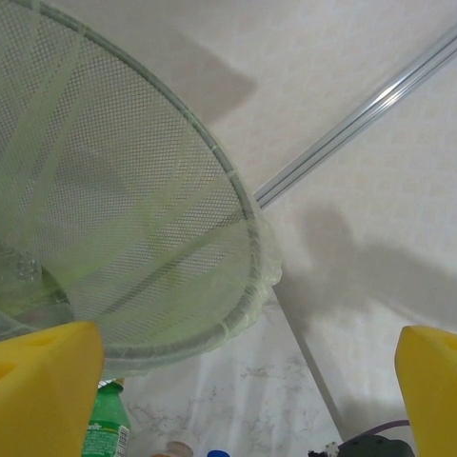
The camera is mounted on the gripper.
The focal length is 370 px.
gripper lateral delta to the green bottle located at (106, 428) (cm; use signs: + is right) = -13.4
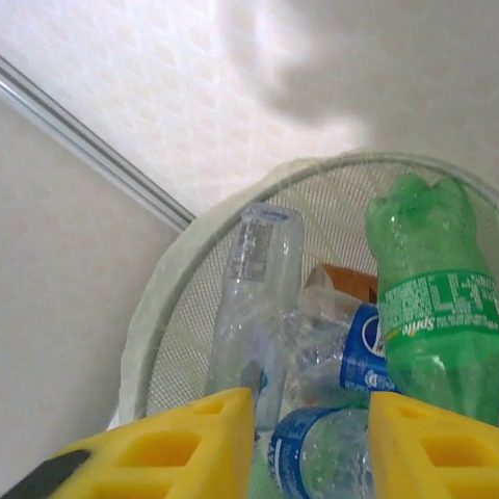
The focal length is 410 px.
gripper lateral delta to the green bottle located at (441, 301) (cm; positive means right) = 5.8
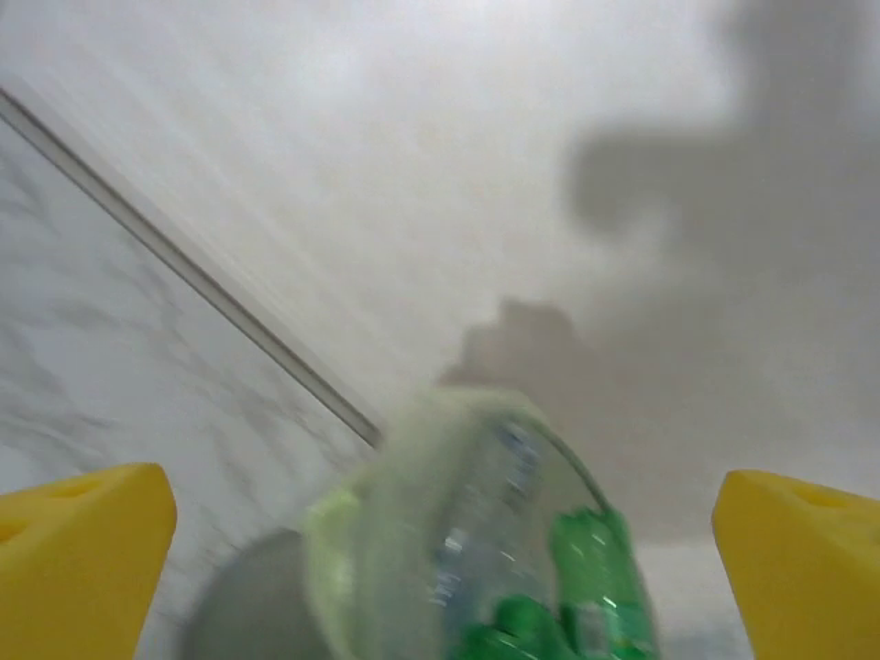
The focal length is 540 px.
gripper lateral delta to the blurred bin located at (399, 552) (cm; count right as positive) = -2.1
